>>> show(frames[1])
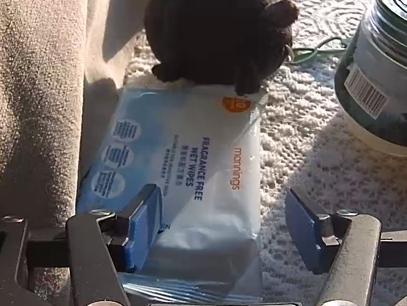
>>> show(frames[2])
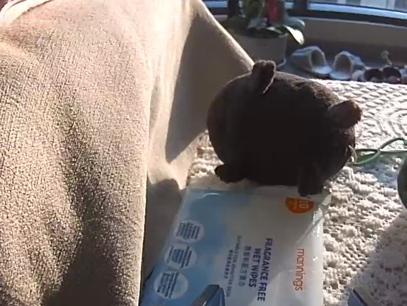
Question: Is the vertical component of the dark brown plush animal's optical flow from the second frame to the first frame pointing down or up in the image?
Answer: up

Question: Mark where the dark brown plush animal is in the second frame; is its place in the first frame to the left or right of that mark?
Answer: left

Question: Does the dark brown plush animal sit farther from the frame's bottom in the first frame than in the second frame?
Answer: yes

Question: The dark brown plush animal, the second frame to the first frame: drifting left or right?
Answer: left

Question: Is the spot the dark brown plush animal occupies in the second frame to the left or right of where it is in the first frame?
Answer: right

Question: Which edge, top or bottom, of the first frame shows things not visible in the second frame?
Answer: bottom

